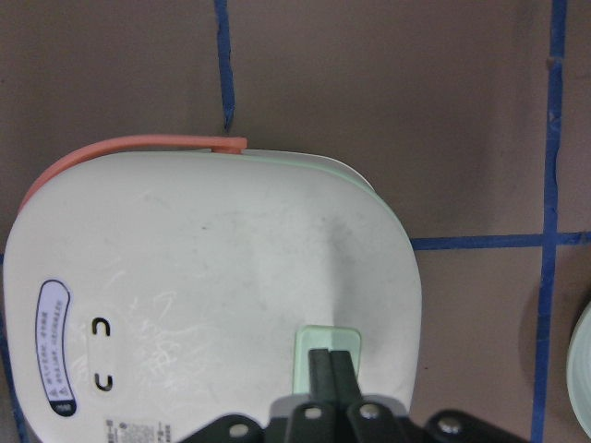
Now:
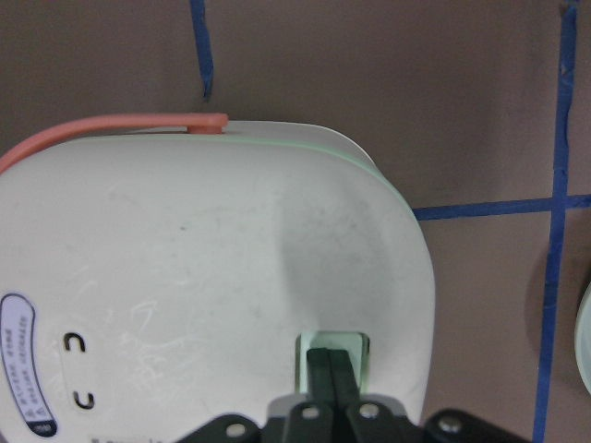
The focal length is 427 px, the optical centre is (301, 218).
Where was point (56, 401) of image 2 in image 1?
[79, 382]
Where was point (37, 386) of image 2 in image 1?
[63, 366]
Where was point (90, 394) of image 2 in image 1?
[109, 376]
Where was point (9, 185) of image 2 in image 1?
[59, 186]
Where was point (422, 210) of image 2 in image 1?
[421, 240]
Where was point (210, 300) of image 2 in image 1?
[222, 292]
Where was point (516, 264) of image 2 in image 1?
[510, 296]
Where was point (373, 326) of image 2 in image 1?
[364, 323]
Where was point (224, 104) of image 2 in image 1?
[242, 135]
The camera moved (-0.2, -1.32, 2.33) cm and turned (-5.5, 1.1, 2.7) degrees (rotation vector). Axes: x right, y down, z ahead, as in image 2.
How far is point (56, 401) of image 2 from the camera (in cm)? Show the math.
In image 1: (79, 382)
Lens distortion: small
Without the rotation = (79, 382) rotated by (5.5, -1.1, -2.7) degrees = (83, 348)
Parallax in y = 348 - 401 = -53 px
Pixels from centre = 348 - 218 = 130 px
Depth = (focal length * move down - pixels from centre * move ahead) / parallax = (427 * (-1.32) - 130 * 2.33) / (-53) = (-563.64 - 302.9) / (-53) = -866.54 / (-53) = 16.3 cm
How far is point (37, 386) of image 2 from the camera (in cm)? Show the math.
In image 1: (63, 366)
Lens distortion: small
Without the rotation = (63, 366) rotated by (5.5, -1.1, -2.7) degrees = (65, 334)
Parallax in y = 334 - 386 = -52 px
Pixels from centre = 334 - 218 = 116 px
Depth = (focal length * move down - pixels from centre * move ahead) / parallax = (427 * (-1.32) - 116 * 2.33) / (-52) = (-563.64 - 270.28) / (-52) = -833.92 / (-52) = 16.0 cm
